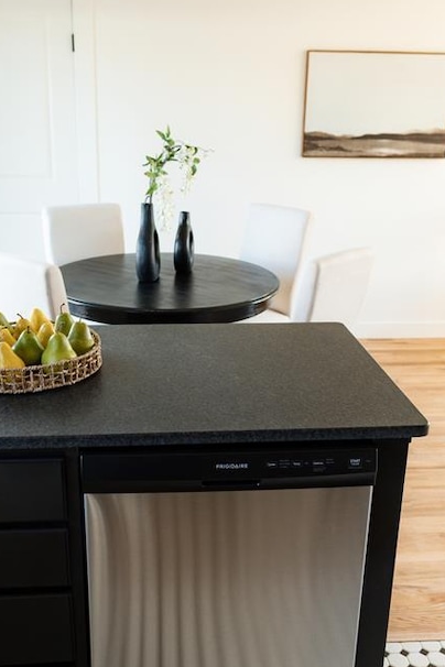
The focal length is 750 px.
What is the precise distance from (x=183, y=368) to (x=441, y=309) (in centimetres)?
354

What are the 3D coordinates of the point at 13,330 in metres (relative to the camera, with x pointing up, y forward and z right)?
(0.01, 1.78, -0.50)

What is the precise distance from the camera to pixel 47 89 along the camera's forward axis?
14.2 ft

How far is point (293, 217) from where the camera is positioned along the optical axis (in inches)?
151

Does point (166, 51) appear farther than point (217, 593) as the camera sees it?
Yes

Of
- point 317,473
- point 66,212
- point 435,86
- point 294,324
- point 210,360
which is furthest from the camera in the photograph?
point 435,86

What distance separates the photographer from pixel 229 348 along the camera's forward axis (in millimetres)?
2067

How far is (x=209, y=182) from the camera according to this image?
4.59 metres

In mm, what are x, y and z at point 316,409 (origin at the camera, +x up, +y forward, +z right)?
(-169, 1649, 207)

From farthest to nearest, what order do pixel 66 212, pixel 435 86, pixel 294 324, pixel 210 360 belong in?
pixel 435 86 → pixel 66 212 → pixel 294 324 → pixel 210 360

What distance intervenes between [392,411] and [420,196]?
3.44 m

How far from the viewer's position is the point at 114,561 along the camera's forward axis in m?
1.59

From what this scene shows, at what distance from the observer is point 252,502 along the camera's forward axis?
1.57 metres

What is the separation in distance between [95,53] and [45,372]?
3.12 metres

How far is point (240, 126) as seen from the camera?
4527mm

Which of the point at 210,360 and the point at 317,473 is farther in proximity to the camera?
the point at 210,360

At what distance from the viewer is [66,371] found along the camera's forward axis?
1721 millimetres

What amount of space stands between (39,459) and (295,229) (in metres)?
2.51

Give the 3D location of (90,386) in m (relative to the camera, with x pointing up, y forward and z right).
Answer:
(-0.13, 1.76, -0.31)

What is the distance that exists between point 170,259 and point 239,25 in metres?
1.58

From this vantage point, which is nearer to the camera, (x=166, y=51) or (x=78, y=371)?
(x=78, y=371)

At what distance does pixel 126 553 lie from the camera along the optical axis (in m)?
1.58

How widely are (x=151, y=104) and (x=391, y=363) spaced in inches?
83.1
